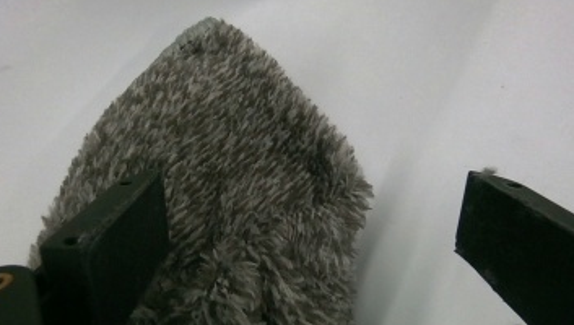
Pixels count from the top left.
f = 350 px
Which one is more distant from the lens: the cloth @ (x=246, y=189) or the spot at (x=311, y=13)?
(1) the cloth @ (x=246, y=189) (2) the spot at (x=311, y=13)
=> (2)
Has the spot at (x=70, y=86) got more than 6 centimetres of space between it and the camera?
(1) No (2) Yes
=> (2)
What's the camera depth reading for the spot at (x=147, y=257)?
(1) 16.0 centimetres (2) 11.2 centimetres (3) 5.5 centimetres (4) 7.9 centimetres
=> (4)
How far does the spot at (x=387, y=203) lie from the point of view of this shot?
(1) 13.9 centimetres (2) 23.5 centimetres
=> (1)
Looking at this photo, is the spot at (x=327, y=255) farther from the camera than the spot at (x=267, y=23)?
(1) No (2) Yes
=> (1)
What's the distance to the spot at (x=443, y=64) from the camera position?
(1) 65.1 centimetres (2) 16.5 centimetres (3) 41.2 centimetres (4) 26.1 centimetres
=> (2)
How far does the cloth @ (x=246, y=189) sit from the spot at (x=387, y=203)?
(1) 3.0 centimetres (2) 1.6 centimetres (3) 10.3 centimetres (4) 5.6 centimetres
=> (4)
